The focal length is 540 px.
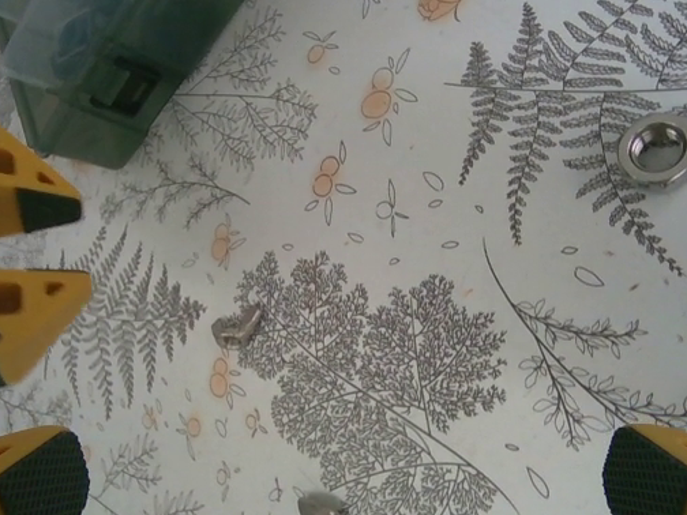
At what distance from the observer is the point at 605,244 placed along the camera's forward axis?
5.86 inches

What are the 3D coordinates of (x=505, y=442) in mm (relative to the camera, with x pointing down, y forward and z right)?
(54, 157, 47)

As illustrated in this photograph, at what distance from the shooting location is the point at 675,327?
0.136m

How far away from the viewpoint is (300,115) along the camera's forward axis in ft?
0.740

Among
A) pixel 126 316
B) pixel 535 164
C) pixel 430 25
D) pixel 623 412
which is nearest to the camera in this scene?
pixel 623 412

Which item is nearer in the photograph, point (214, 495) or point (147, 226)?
point (214, 495)

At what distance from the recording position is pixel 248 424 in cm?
21.8

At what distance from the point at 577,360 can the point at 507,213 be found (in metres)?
0.048

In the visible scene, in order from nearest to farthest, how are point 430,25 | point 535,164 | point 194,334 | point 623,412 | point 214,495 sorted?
point 623,412, point 535,164, point 430,25, point 214,495, point 194,334

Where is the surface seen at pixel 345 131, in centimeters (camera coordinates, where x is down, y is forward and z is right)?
(-4.9, 21.0, 0.1)

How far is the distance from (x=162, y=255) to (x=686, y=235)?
0.724ft

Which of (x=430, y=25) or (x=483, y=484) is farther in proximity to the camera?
(x=430, y=25)

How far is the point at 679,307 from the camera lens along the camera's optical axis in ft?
0.448

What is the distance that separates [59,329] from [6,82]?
1.125ft

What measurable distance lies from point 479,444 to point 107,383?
20.3 centimetres

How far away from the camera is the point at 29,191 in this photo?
180 millimetres

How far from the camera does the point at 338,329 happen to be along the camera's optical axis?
0.198 m

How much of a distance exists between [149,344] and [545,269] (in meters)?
0.192

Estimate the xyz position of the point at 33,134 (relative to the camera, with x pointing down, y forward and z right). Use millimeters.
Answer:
(-61, 263, -153)

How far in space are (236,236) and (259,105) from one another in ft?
0.197

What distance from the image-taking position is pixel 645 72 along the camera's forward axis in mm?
149

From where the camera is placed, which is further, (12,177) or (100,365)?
(100,365)

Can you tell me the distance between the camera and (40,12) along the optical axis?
0.890ft
